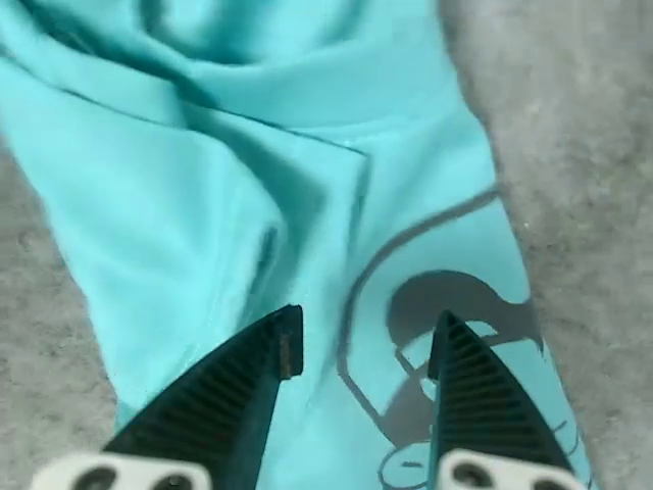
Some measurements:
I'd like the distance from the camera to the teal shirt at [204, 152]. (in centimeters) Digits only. 13.1
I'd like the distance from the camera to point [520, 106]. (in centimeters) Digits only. 13.3
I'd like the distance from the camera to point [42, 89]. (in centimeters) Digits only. 12.4
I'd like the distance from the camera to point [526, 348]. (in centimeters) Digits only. 16.1
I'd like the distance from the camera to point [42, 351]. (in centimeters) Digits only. 16.8
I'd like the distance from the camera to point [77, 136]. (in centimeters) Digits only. 12.7
